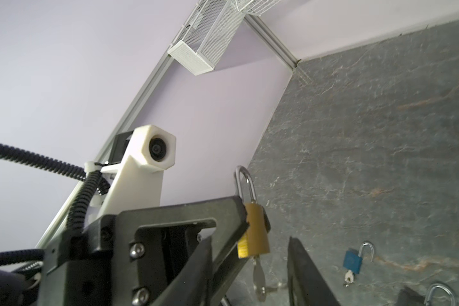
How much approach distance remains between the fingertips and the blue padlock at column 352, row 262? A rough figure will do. 16 cm
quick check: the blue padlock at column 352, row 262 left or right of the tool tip right
